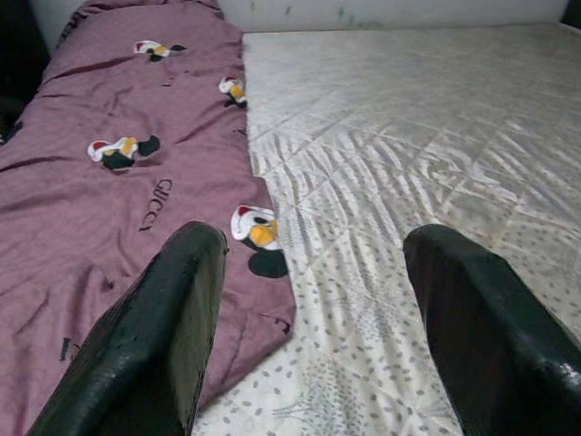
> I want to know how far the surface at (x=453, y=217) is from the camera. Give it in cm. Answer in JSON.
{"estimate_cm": 59.9}
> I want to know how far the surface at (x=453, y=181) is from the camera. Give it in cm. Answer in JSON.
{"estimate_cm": 66.9}
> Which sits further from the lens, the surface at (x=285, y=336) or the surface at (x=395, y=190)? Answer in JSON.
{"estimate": "surface at (x=395, y=190)"}
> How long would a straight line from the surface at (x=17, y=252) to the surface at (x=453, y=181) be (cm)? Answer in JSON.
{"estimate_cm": 66.9}
